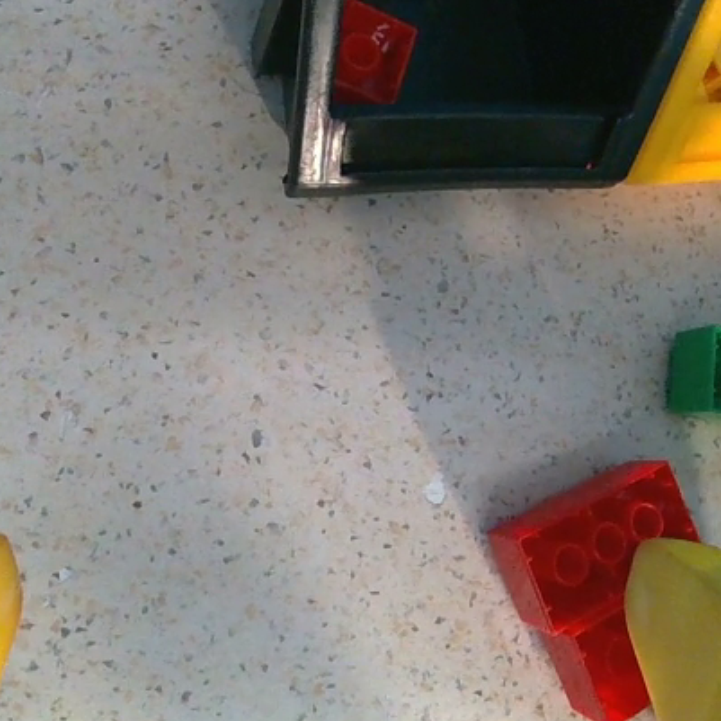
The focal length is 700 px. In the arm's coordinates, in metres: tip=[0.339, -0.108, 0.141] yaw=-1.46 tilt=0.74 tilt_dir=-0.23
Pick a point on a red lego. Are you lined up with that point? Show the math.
Red lego: pixel (376, 42)
Going straight down, the gripper lands at: (199, 518)
Offset right in the image ~ 0.048 m
Offset up in the image ~ 0.152 m
Image right, in the arm's axes = (cos(yaw), sin(yaw)) = (cos(-1.46), sin(-1.46)) = (0.111, -0.994)
Image up, in the arm's axes = (-sin(yaw), cos(yaw)) = (0.994, 0.111)
Move = offset right * image right + offset up * image up = 0.048 * (0.111, -0.994) + 0.152 * (0.994, 0.111) = (0.156, -0.031) m
Target = tip + move = (0.339, -0.108) + (0.156, -0.031) = (0.495, -0.139) m
Distance to move = sqrt(0.156**2 + (-0.031)**2) = 0.159 m
Lined up (within 0.02 m)? 0.159 >= 0.02, so no
